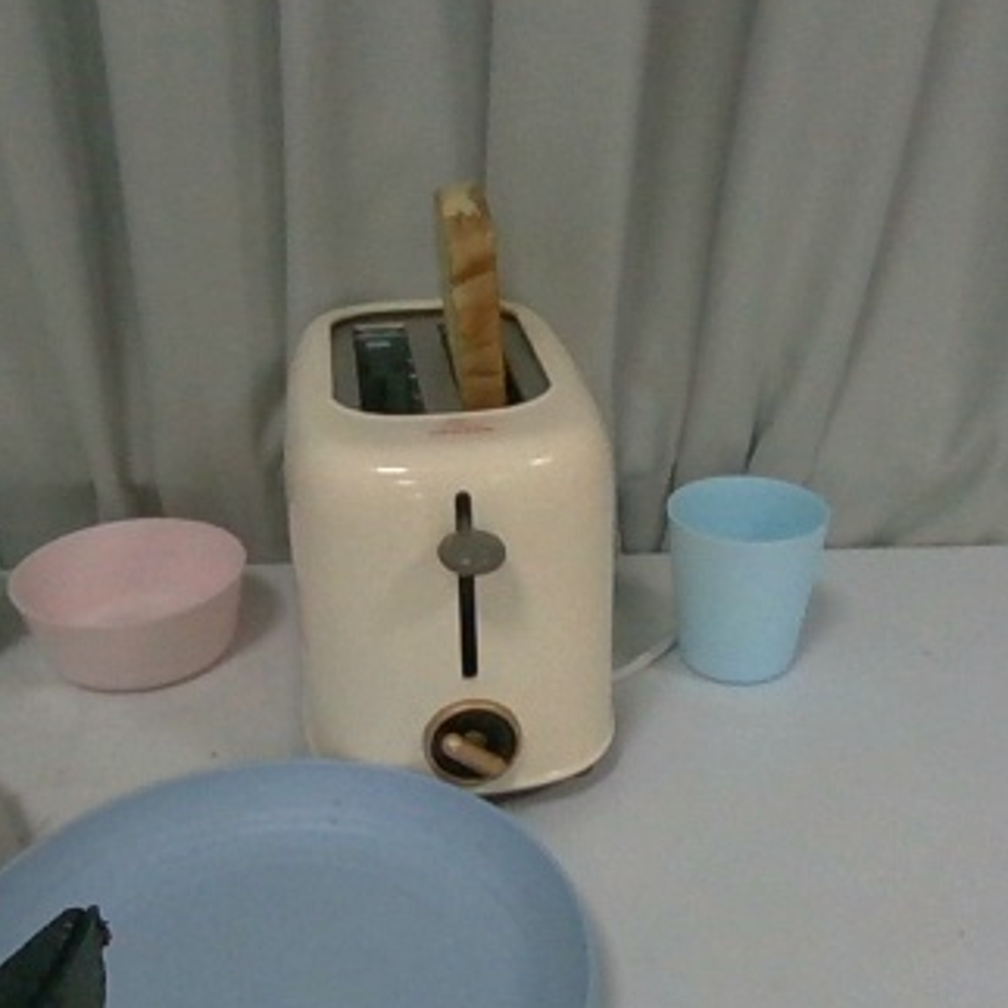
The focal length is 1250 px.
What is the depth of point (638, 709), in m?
0.596
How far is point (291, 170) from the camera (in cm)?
57.5
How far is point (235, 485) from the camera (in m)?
0.684
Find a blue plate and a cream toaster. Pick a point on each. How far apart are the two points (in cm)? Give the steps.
Blue plate: at (347, 950), depth ≈ 45.8 cm
Cream toaster: at (450, 528), depth ≈ 46.2 cm
Difference across the image ≈ 16.0 cm
Depth difference = 46.2 - 45.8 = 0.4 cm
Total distance = √(difference across the image² + depth difference²) = √(16.0² + 0.4²) = 16.0 cm
